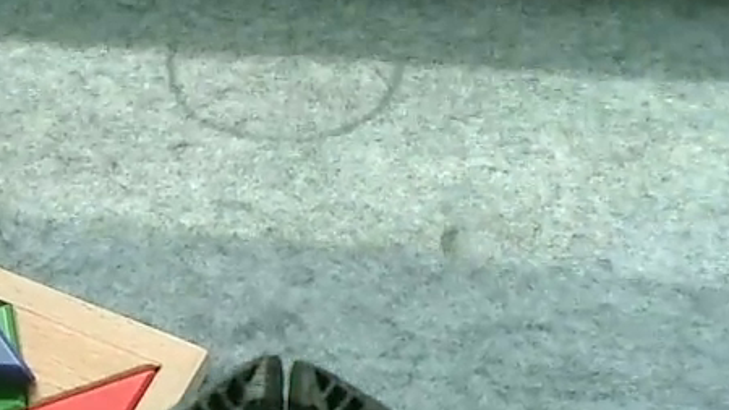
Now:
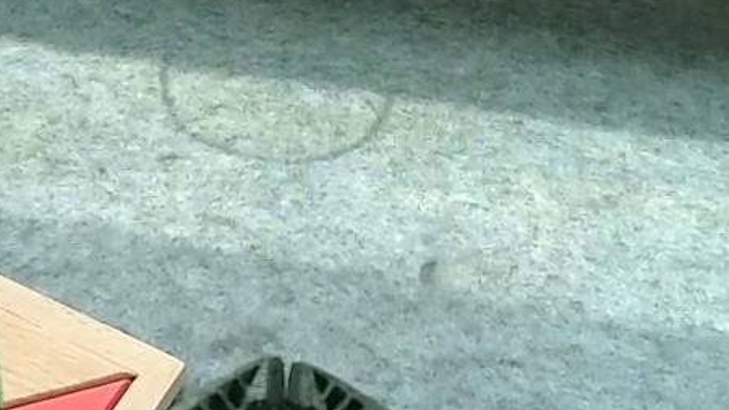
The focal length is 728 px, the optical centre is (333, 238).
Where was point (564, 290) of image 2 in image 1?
[591, 249]
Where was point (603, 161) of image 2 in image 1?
[625, 111]
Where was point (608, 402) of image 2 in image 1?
[642, 360]
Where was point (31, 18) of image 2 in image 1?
[35, 17]
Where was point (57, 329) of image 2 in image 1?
[79, 326]
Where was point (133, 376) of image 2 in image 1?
[157, 367]
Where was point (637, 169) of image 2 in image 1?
[661, 117]
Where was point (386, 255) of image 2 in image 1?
[404, 226]
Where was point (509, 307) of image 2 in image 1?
[534, 270]
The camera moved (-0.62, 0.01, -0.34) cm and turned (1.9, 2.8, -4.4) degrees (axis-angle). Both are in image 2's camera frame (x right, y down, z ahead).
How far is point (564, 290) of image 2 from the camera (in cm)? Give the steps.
In image 1: (591, 249)
Lens distortion: small
Corrected for the turn = (591, 249) rotated by (-1.9, -2.8, 4.4) degrees = (549, 291)
Disparity in x = 549 - 564 = -15 px
Pixels from centre = 549 - 333 = 216 px
Depth = (focal length · move right - pixels from centre · move ahead) / disparity = (728 · (-0.62) - 216 · (-0.34)) / (-15) = (-451.36 - (-73.44)) / (-15) = -377.92 / (-15) = 25.2 cm
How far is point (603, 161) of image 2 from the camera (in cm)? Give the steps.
In image 1: (625, 111)
Lens distortion: small
Corrected for the turn = (625, 111) rotated by (-1.9, -2.8, 4.4) degrees = (591, 159)
Disparity in x = 591 - 603 = -12 px
Pixels from centre = 591 - 333 = 258 px
Depth = (focal length · move right - pixels from centre · move ahead) / disparity = (728 · (-0.62) - 258 · (-0.34)) / (-12) = (-451.36 - (-87.72)) / (-12) = -363.64 / (-12) = 30.3 cm
